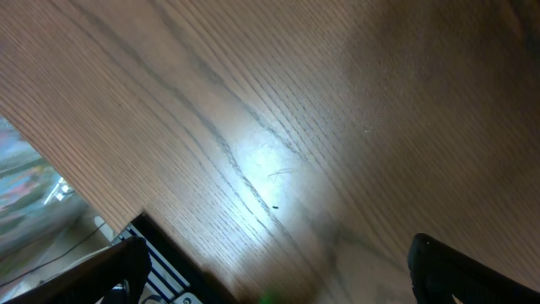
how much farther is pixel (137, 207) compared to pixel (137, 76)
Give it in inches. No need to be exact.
2 inches
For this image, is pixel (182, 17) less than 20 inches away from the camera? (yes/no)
yes
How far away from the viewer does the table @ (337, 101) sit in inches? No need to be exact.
9 inches
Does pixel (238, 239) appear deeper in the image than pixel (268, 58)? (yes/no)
yes
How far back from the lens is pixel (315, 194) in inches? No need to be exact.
11 inches
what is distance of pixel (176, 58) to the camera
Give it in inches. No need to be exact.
10 inches
